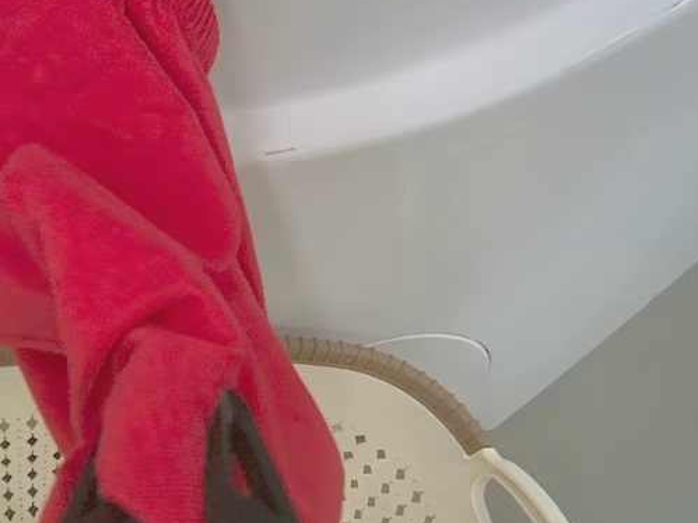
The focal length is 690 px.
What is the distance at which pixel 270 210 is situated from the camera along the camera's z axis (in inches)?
10.40

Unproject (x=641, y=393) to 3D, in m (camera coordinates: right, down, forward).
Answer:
(0.243, 0.114, 0.624)

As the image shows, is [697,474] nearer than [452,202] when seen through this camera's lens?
No

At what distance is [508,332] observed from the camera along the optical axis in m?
0.39

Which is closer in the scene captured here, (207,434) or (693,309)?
(207,434)

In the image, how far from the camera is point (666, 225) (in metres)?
0.34

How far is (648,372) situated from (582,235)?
14.39 inches

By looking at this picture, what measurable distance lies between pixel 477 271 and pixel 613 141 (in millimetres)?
80

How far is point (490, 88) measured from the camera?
25.3 cm

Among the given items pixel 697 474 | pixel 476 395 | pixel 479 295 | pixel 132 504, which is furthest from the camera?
pixel 697 474

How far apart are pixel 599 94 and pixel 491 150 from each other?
39 millimetres

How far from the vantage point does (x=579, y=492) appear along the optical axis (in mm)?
527

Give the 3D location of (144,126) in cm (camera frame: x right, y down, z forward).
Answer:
(-4.9, -3.3, 16.4)

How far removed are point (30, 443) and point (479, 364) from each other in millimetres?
253

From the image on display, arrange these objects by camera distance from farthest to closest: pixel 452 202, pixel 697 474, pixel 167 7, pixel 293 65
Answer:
pixel 697 474, pixel 452 202, pixel 293 65, pixel 167 7

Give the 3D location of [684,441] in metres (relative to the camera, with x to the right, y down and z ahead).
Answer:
(0.272, 0.150, 0.606)

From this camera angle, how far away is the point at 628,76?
0.863 feet

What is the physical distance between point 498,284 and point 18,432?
242 millimetres

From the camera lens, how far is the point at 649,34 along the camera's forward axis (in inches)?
9.88

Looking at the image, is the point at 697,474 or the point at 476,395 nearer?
the point at 476,395

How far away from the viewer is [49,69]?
15.9 centimetres

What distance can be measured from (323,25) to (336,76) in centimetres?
1.9

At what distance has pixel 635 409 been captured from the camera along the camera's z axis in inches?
23.99
